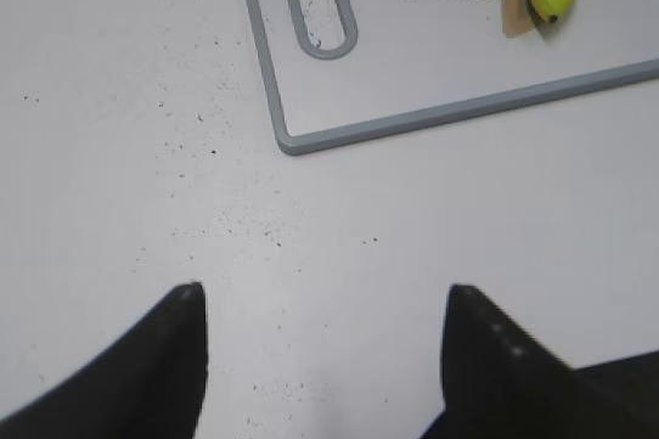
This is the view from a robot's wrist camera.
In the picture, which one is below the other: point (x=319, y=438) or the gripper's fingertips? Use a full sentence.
Point (x=319, y=438) appears below the gripper's fingertips in the picture.
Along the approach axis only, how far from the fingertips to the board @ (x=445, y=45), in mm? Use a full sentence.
Looking down the gripper's axis, the fingertips are behind the board @ (x=445, y=45) by 299 mm.
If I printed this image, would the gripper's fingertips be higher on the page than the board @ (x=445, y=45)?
No.
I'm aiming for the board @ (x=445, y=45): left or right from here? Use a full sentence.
Measured against the claw, the board @ (x=445, y=45) lies right.
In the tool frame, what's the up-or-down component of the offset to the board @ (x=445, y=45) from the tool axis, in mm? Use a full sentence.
The end-effector-frame vertical offset from the gripper line to the board @ (x=445, y=45) comes out to 12 mm up.
